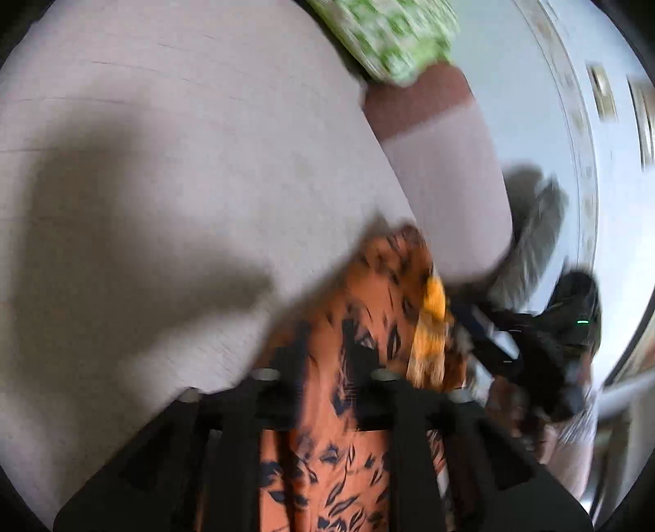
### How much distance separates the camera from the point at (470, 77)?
Around 43.3 cm

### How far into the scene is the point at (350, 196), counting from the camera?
Around 23.6 cm

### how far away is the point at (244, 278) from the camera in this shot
Around 13.5 cm

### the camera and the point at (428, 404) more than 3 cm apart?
Yep

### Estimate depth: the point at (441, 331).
Around 34.9 cm

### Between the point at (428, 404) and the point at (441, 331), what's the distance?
Around 32.3 cm

